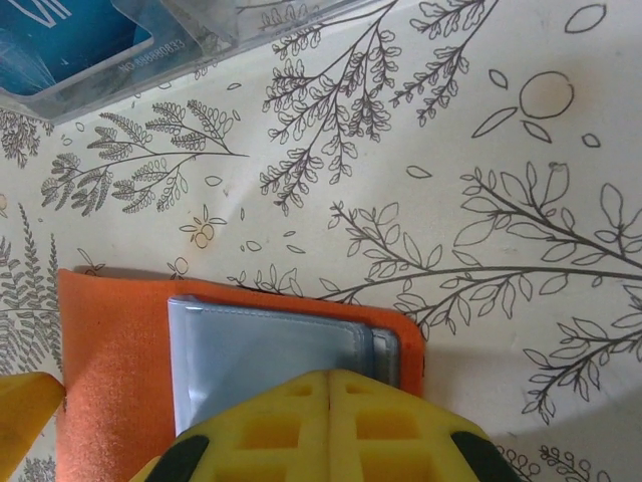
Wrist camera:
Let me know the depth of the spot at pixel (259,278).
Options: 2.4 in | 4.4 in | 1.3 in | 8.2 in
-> 4.4 in
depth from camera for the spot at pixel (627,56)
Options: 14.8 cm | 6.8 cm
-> 6.8 cm
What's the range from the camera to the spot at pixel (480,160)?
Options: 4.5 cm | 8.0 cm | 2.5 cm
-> 8.0 cm
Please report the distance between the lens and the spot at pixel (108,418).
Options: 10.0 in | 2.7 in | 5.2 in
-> 5.2 in
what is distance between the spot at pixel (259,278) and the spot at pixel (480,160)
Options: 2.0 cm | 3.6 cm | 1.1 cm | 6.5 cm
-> 6.5 cm
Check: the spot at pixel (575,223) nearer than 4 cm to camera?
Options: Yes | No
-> No
